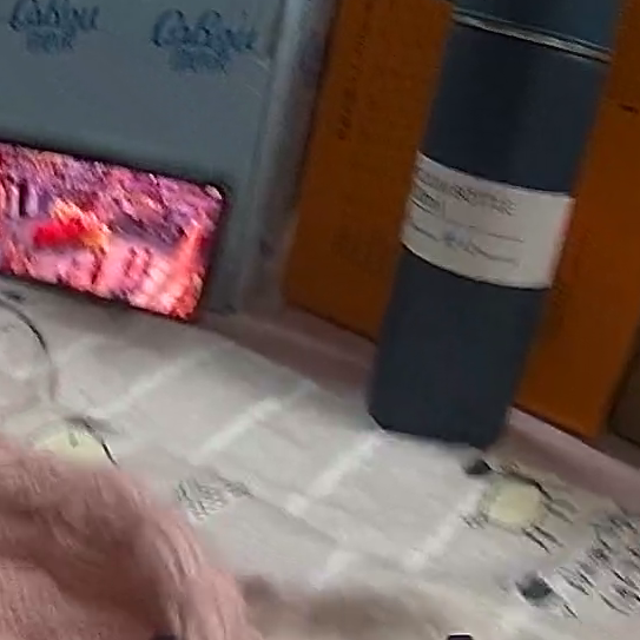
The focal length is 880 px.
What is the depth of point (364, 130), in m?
0.409
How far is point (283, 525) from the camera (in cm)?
27.4
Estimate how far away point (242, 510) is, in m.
0.274
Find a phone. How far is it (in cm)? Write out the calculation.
Location: (52, 217)
Endpoints: (65, 287), (97, 160)
Size in pixels = sqrt((97 - 65)^2 + (287 - 160)^2) = 131 px
True size: about 6.7 cm
Depth = focal length * true size / size in pixels = 880 * 6.7 / 131 = 45.0 cm
